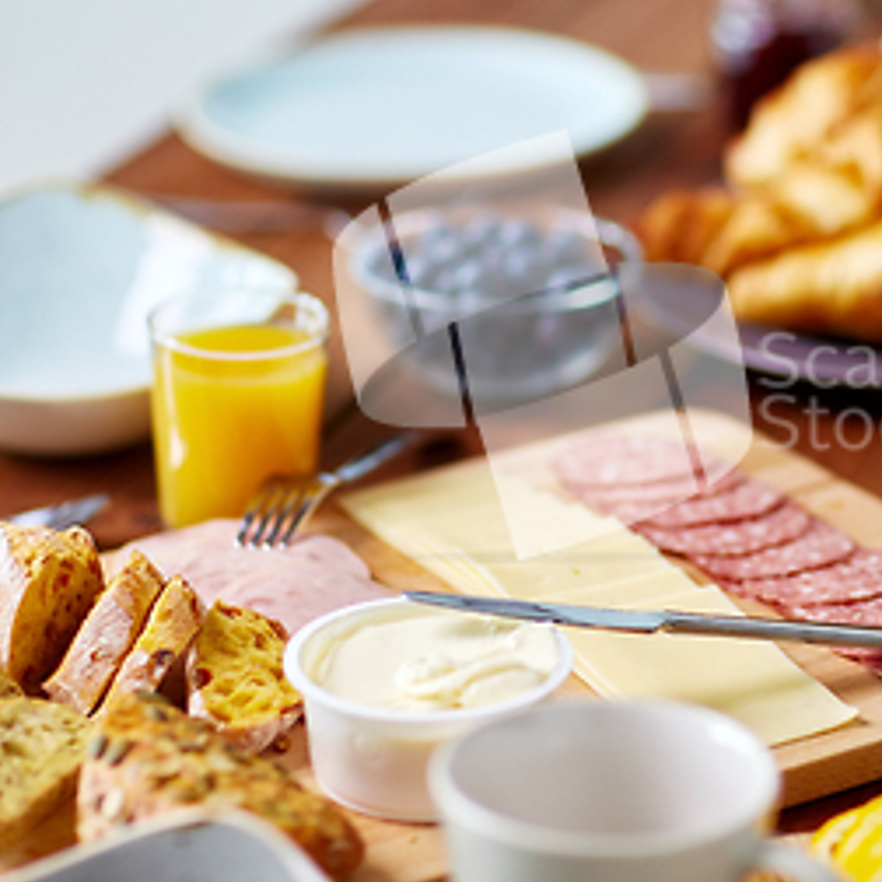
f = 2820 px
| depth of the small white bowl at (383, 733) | 0.90m |
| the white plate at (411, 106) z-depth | 1.52m |
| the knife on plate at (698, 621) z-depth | 0.97m |
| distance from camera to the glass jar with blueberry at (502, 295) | 1.18m |
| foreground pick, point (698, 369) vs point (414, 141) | Point (698, 369) |
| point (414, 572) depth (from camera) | 1.06m |
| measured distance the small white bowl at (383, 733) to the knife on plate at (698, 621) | 0.13m |
